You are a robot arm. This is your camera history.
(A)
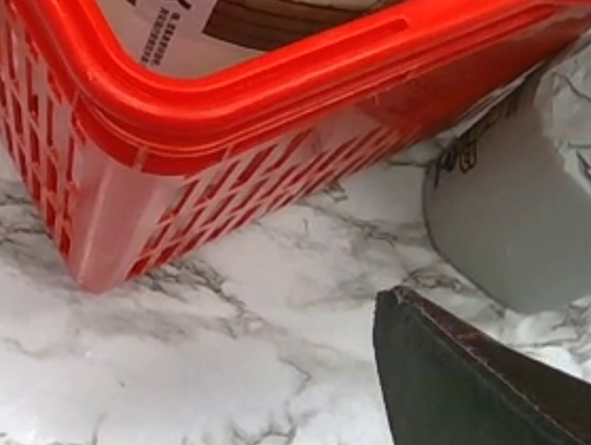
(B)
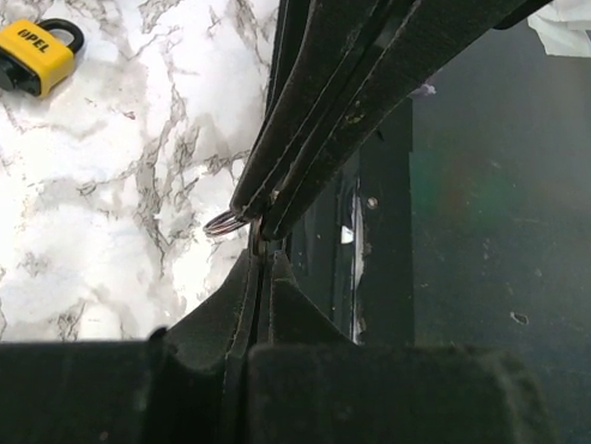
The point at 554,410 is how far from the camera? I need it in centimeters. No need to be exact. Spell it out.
Forty-six centimetres.
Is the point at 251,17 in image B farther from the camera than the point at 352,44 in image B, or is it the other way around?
The point at 251,17 in image B.
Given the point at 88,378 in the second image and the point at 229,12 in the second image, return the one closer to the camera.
The point at 88,378 in the second image.
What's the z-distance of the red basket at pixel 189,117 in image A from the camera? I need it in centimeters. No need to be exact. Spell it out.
Seventeen centimetres.
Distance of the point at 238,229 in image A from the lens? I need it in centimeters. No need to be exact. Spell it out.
Forty-three centimetres.
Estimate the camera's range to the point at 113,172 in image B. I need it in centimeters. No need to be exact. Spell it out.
Thirty-three centimetres.
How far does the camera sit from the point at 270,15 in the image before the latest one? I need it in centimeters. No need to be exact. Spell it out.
Twenty-two centimetres.
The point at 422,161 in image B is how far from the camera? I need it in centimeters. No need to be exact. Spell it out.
Forty-eight centimetres.
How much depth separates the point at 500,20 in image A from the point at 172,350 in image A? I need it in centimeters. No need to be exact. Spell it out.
Eighteen centimetres.
